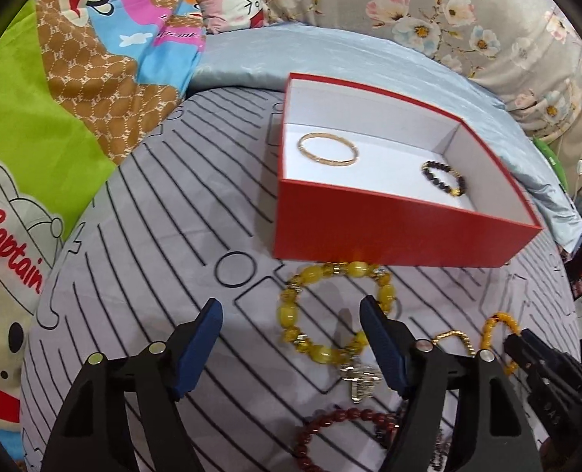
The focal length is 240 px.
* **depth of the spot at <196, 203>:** 17 centimeters
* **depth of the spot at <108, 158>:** 22 centimeters
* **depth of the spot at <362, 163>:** 22 centimeters
